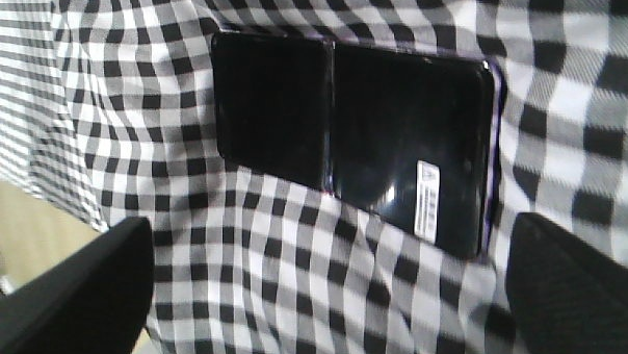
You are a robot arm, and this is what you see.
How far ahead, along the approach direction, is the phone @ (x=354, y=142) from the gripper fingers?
11.3 cm
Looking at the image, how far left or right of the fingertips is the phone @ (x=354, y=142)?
Right: 0.9 cm
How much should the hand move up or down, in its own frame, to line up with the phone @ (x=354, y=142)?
Down: 2.1 cm
